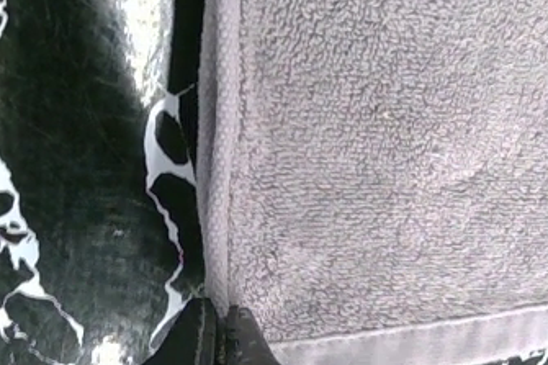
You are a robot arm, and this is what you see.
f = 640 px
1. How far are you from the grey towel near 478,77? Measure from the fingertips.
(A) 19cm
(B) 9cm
B
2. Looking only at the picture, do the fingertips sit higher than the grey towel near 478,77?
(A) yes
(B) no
B
